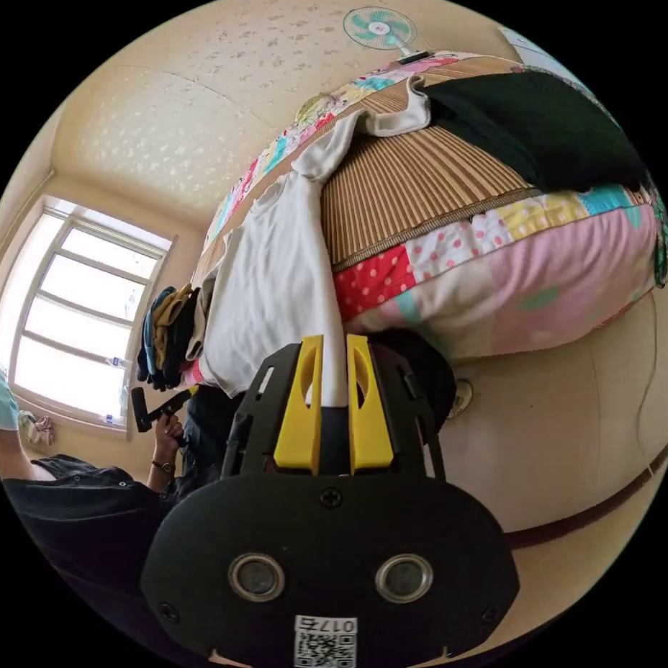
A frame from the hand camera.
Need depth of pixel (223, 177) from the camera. Judging by eye, pixel (223, 177) is 137.6 cm from the camera.
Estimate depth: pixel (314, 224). The image puts pixel (314, 224) at a depth of 29.9 cm.
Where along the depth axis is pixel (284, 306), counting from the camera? Judging by eye, pixel (284, 306) is 32.0 cm from the camera.
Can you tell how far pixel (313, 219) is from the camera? In camera coordinates, pixel (313, 219) has a depth of 30.5 cm.
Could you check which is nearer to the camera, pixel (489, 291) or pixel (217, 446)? Checking pixel (489, 291) against pixel (217, 446), the one with less depth is pixel (489, 291).
